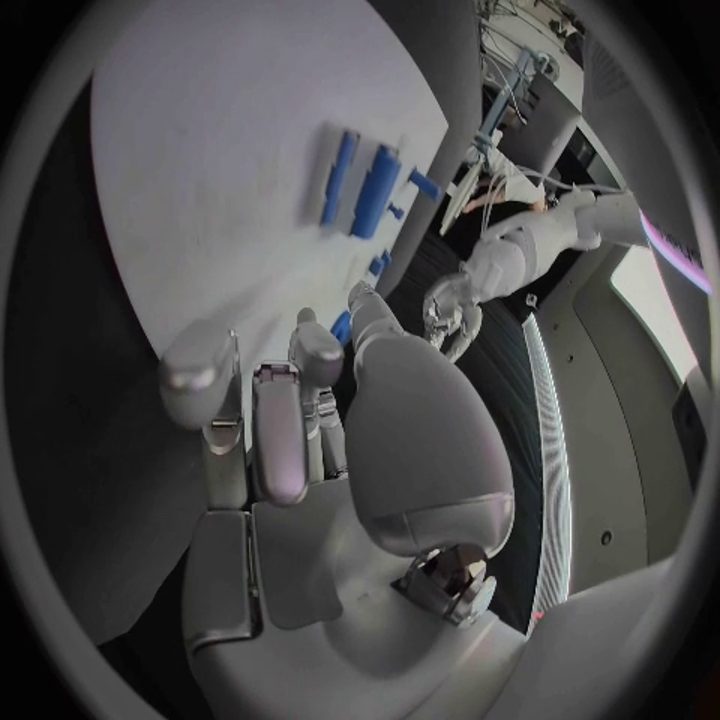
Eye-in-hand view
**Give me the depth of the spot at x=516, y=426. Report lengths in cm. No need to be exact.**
133 centimeters

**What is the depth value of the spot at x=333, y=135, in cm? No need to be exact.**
9 centimeters

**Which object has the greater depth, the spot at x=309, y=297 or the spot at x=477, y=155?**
the spot at x=477, y=155

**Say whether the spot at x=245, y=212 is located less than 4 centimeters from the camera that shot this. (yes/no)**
no

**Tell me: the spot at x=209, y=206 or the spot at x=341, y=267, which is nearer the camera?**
the spot at x=209, y=206

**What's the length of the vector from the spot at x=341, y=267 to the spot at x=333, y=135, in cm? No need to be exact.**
13 centimeters

